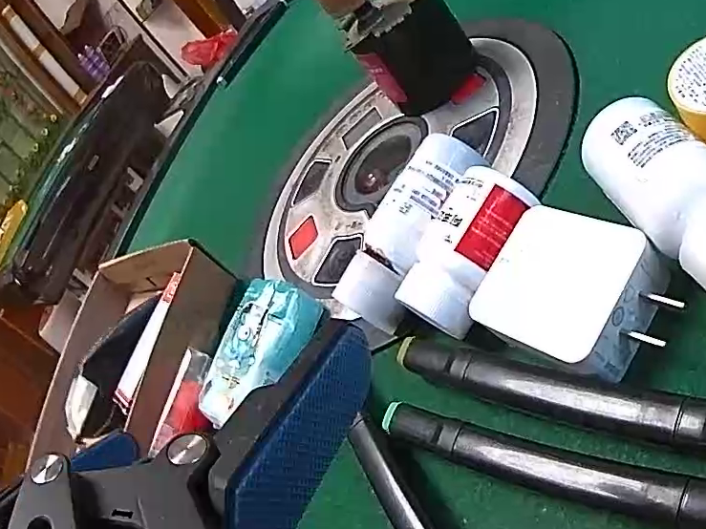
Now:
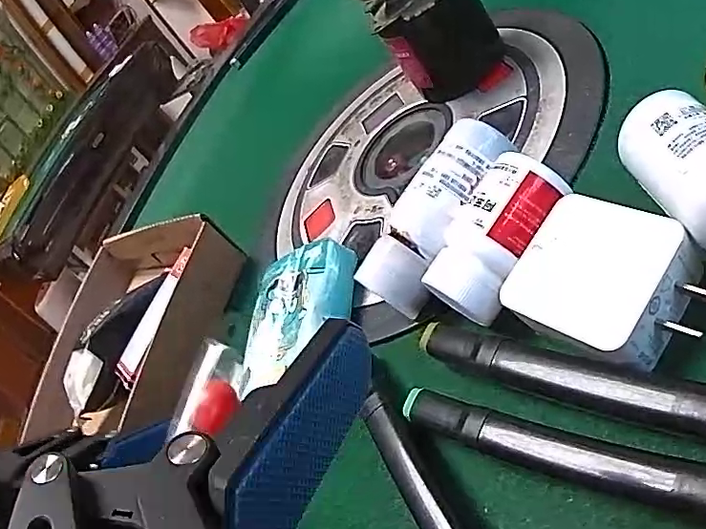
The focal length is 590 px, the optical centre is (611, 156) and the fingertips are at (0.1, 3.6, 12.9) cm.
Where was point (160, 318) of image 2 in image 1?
[153, 342]
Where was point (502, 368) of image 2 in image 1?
[475, 380]
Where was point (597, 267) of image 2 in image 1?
[562, 279]
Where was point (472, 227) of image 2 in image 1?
[441, 243]
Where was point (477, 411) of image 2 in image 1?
[451, 423]
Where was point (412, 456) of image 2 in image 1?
[392, 468]
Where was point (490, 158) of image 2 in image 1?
[459, 173]
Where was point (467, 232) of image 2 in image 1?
[437, 247]
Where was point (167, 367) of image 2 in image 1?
[161, 390]
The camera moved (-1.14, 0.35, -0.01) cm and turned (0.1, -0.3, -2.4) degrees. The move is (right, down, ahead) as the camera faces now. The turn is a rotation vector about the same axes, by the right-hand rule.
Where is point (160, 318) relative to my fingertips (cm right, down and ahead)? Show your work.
Same point in image 1: (153, 342)
Lens distortion: too large to triangulate
Depth by eye ≈ 23.7 cm
Right of the camera ≈ -24.1 cm
Down from the camera ≈ 8.6 cm
Offset = (right, down, depth) - fingertips = (-24.1, 8.6, 23.7) - (0.1, 3.6, 12.9) = (-24.2, 5.0, 10.8) cm
Between the fingers? no
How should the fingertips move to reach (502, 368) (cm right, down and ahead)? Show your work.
Same point in image 1: (475, 380)
Lens distortion: too large to triangulate
Depth by eye ≈ 17.4 cm
Right of the camera ≈ -3.4 cm
Down from the camera ≈ 6.6 cm
Offset = (right, down, depth) - fingertips = (-3.4, 6.6, 17.4) - (0.1, 3.6, 12.9) = (-3.5, 3.0, 4.5) cm
Between the fingers? no
